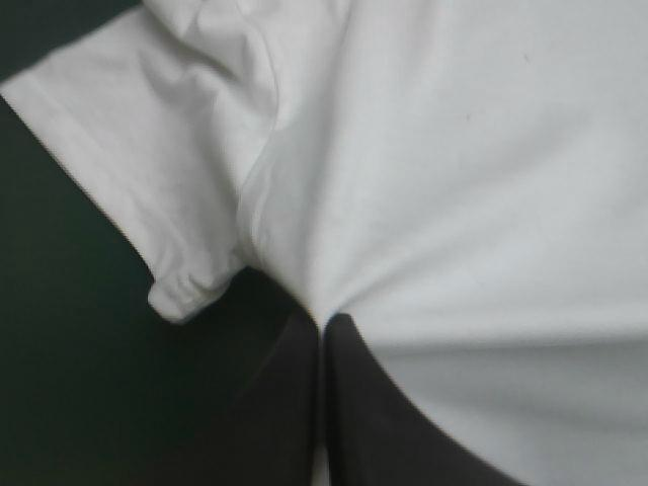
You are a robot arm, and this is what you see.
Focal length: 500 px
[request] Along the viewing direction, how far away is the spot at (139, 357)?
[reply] approximately 23.9cm
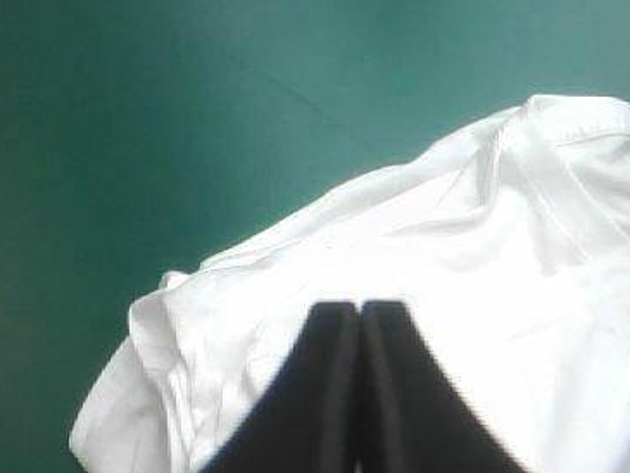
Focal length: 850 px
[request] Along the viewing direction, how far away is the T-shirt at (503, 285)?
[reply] approximately 40.5cm
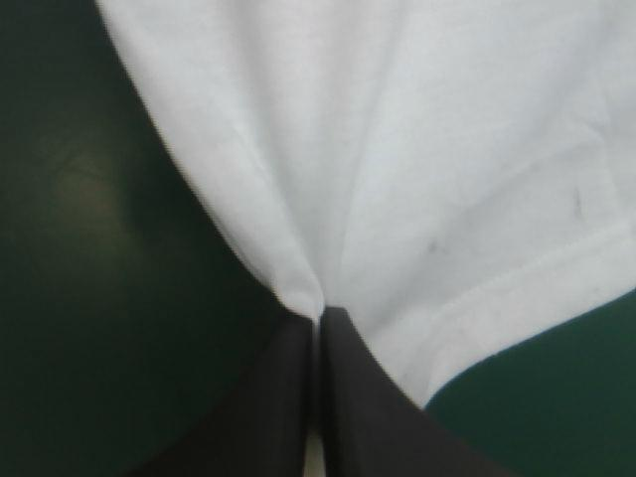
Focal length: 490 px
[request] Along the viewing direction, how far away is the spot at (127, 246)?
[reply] approximately 13.5cm
